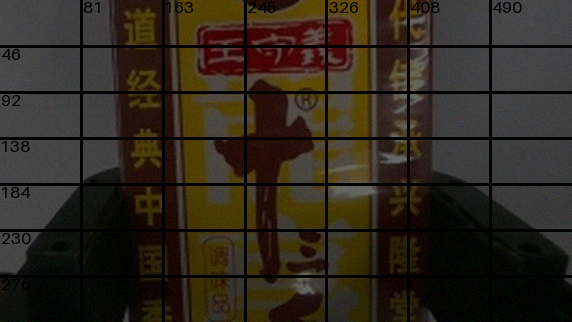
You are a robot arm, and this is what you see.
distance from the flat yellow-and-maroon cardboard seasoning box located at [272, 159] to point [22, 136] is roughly 159 millimeters
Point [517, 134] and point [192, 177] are 130 millimeters apart.
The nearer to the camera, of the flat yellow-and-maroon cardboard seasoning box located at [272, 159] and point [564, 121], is the flat yellow-and-maroon cardboard seasoning box located at [272, 159].
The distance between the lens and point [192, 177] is 81 millimeters.
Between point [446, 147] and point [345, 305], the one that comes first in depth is point [345, 305].
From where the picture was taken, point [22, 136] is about 192 millimeters away.
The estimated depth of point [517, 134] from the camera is 170 millimeters.
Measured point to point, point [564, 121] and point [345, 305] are 123 millimeters apart.
